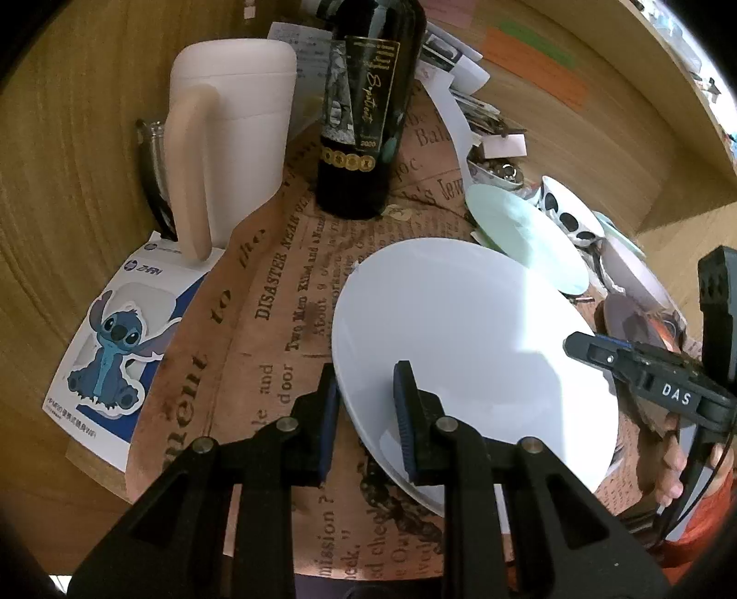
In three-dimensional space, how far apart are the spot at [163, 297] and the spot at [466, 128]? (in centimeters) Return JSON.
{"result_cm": 32.5}
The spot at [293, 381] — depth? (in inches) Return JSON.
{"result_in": 5.4}
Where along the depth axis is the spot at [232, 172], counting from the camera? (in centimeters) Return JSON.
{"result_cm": 14.3}
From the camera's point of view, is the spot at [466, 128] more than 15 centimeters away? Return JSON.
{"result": true}
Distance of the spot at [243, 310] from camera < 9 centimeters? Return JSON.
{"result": false}
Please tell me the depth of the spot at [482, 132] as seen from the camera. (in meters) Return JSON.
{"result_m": 0.292}
